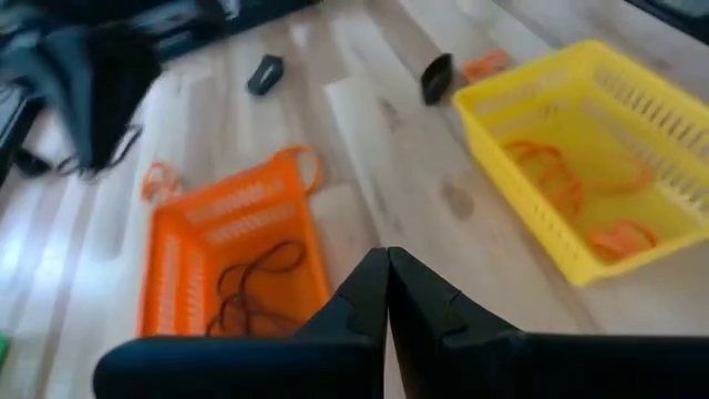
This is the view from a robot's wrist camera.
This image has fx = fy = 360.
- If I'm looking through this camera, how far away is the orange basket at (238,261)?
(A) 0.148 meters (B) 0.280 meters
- B
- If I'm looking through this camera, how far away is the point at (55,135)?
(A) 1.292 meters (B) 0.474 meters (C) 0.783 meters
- B
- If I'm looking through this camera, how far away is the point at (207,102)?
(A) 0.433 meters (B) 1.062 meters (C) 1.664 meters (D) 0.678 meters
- A
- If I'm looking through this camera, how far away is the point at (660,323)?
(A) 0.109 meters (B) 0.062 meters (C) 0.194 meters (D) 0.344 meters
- C
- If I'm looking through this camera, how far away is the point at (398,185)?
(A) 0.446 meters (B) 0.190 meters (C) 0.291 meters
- C
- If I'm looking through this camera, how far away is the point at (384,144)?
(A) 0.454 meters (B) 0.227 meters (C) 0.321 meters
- C
